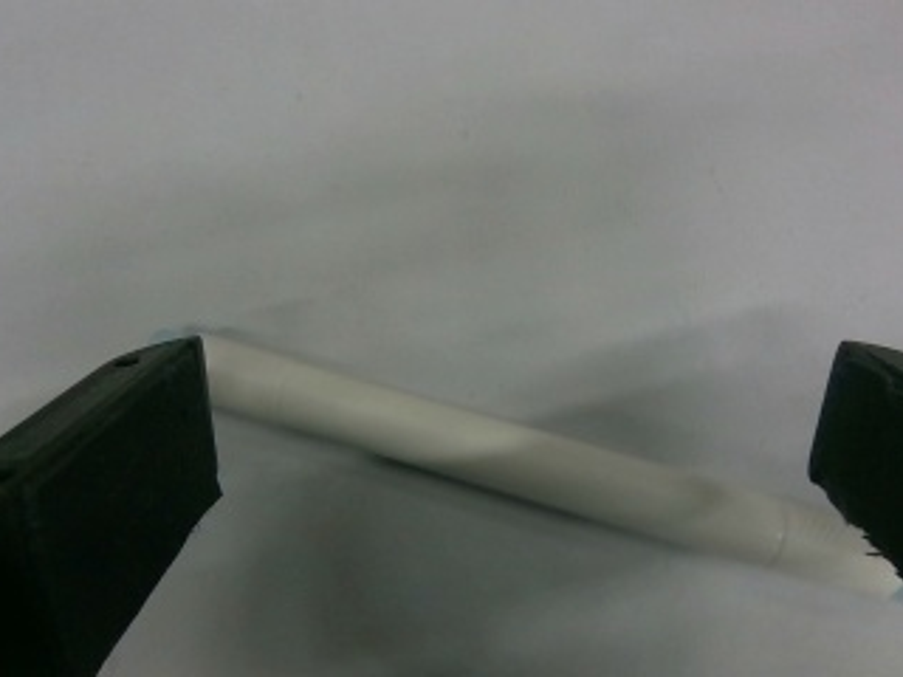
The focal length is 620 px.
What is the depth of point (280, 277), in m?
0.130
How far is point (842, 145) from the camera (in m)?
0.134
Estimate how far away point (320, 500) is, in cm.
12.0
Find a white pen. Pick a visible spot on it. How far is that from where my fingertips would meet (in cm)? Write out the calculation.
Where the fingertips would meet: pixel (506, 380), depth: about 11.4 cm
White pen: pixel (492, 458), depth: about 11.1 cm
Forward = object depth - fingertip depth = 11.1 - 11.4 = -0.3 cm
Right of the fingertips: about -0.3 cm
Down from the fingertips: about 1.4 cm
Total distance = sqrt(forward^2 + right^2 + down^2) = sqrt((-0.3)^2 + (-0.3)^2 + 1.4^2) = 1.5 cm
